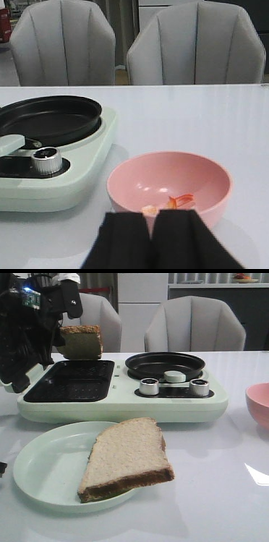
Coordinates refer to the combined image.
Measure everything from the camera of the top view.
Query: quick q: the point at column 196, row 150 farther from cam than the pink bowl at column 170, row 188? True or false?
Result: True
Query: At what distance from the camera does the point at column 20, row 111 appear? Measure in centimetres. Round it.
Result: Approximately 57 centimetres.
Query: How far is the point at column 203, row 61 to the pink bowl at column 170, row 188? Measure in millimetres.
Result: Around 961 millimetres.
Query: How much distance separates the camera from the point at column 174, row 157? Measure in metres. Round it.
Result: The point at column 174, row 157 sits about 0.43 metres away.
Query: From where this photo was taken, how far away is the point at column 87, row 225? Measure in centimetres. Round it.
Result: Looks like 40 centimetres.
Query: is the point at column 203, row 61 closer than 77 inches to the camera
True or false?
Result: True
